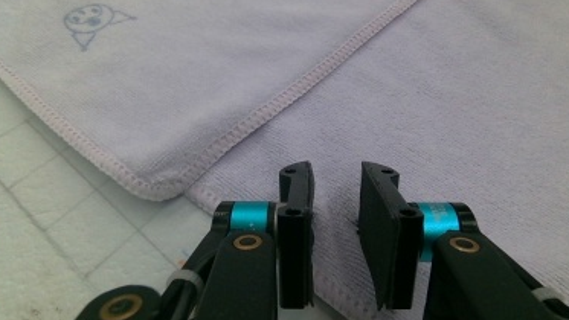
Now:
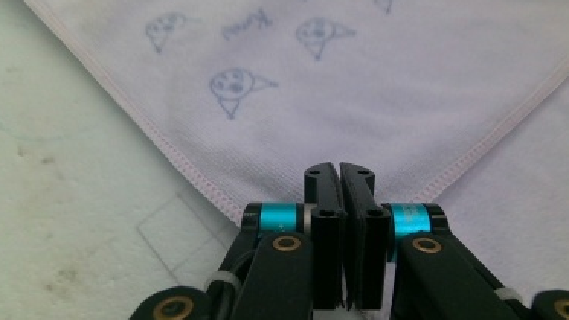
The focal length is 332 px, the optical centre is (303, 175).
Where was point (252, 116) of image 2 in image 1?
[109, 47]
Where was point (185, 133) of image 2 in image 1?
[36, 65]
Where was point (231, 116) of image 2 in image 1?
[83, 48]
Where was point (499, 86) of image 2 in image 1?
[354, 7]
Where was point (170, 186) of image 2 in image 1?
[16, 113]
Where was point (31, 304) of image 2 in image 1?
out of view
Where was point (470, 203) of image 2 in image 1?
[316, 105]
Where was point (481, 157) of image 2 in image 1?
[329, 66]
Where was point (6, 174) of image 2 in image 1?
out of view
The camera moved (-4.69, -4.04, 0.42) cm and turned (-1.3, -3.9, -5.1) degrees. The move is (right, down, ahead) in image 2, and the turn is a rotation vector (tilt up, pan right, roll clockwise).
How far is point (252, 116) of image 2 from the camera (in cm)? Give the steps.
In image 1: (109, 47)
Lens distortion: small
Corrected for the turn = (109, 47) rotated by (1.3, 3.9, 5.1) degrees = (148, 28)
Disparity in x = 148 − 252 = -104 px
Pixels from centre = 148 − 303 = -155 px
Depth = (focal length × move right − pixels from centre × move ahead) / disparity = (332 × (-4.69) − (-155) × 0.42) / (-104) = (-1557.08 − (-65.1)) / (-104) = -1491.98 / (-104) = 14.3 cm
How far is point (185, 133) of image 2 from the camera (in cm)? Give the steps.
In image 1: (36, 65)
Lens distortion: small
Corrected for the turn = (36, 65) rotated by (1.3, 3.9, 5.1) degrees = (80, 41)
Disparity in x = 80 − 185 = -105 px
Pixels from centre = 80 − 303 = -223 px
Depth = (focal length × move right − pixels from centre × move ahead) / disparity = (332 × (-4.69) − (-223) × 0.42) / (-105) = (-1557.08 − (-93.66)) / (-105) = -1463.42 / (-105) = 13.9 cm
